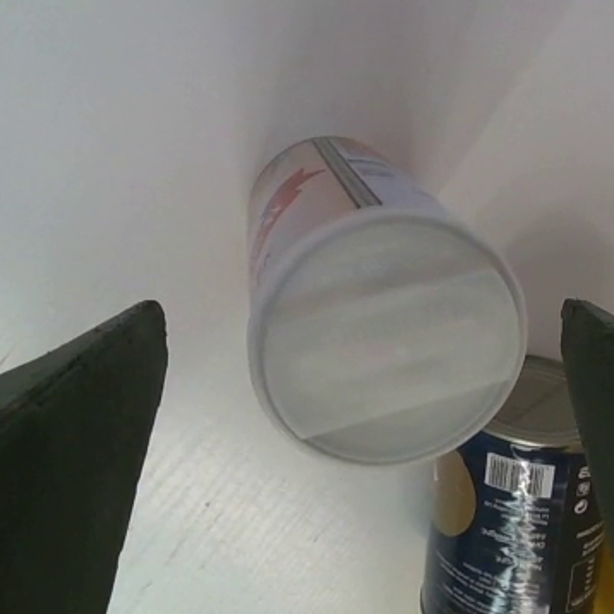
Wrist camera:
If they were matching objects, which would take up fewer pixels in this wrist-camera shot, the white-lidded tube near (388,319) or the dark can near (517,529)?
the dark can
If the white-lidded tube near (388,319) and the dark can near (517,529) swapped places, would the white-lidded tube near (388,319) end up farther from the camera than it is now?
yes
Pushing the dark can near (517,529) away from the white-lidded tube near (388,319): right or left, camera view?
right
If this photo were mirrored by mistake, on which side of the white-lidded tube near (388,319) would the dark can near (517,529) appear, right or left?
left
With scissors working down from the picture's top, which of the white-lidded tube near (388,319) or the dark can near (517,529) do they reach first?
the white-lidded tube
